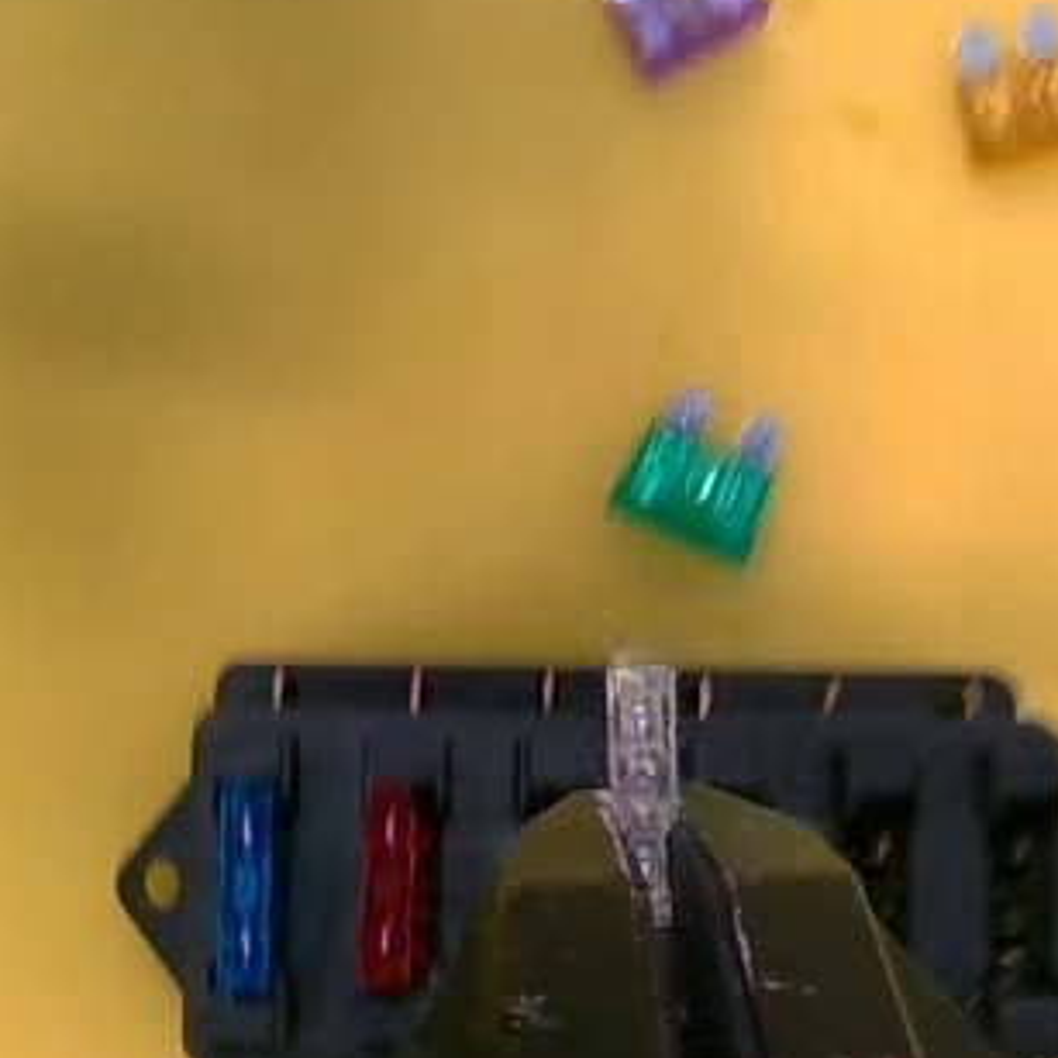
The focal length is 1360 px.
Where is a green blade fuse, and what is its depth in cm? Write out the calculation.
Pixel: (694, 487)
Opposite edges: (637, 446), (771, 500)
Apparent span = √((771 − 637)² + (500 − 446)²) = 144 px
Physical span ≈ 1.7 cm
Depth = focal length × physical span ÷ apparent span = 1360 × 1.7 ÷ 144 = 16.1 cm
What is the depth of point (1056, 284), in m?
0.174
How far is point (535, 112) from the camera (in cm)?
17.1
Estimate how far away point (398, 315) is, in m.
0.166
